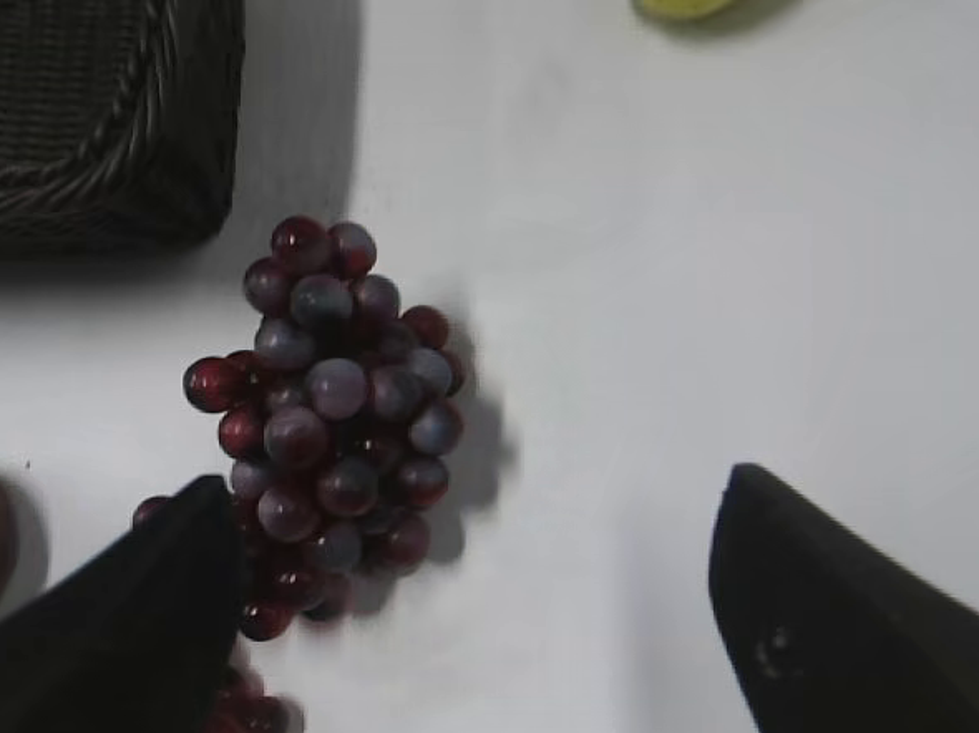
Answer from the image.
For alignment with the basket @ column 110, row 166, what lateral step should the arm take? (Unit: m) Roughly is fine. Format: JSON Count right as positive.
Answer: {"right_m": -0.11}
How far left or right should I steer the arm to line up with the grape @ column 336, row 380? (Unit: m) Roughly is fine. Format: JSON Positive means right.
Answer: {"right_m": -0.04}
